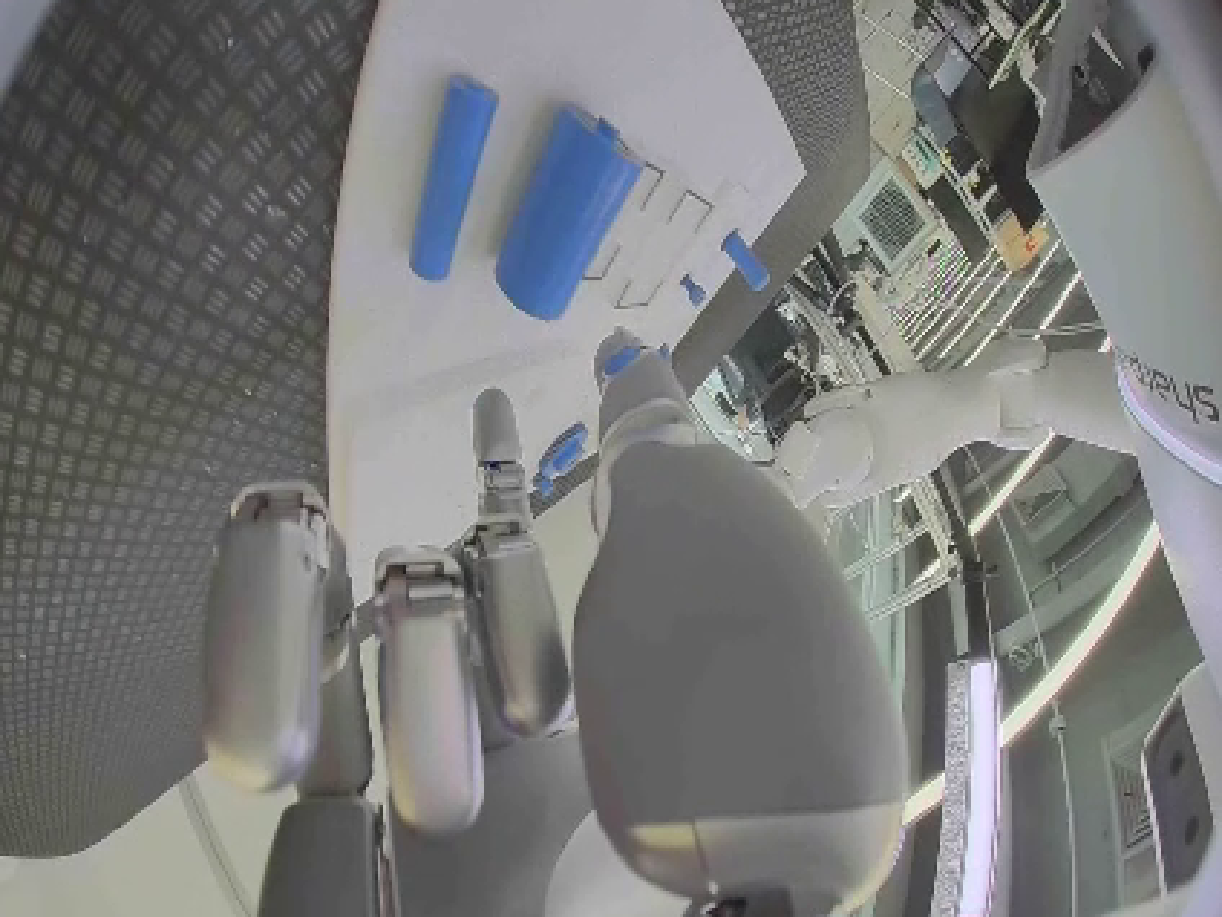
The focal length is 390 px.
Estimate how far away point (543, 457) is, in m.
0.392
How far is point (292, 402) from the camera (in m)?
0.125
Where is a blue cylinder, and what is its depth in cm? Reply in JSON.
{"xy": [583, 174], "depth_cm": 11.4}
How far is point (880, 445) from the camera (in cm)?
38.3
